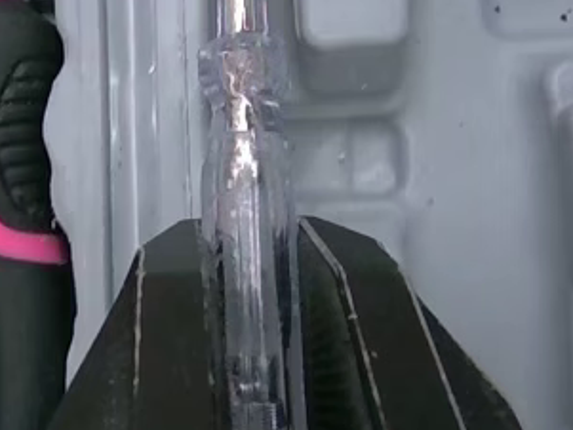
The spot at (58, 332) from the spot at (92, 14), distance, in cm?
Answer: 4.7 cm
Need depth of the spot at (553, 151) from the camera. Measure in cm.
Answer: 11.7 cm
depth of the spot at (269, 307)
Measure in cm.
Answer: 9.8 cm
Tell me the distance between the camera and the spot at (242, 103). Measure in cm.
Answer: 10.3 cm
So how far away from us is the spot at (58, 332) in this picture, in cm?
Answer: 10.7 cm
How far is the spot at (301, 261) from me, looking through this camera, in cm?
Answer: 9.9 cm
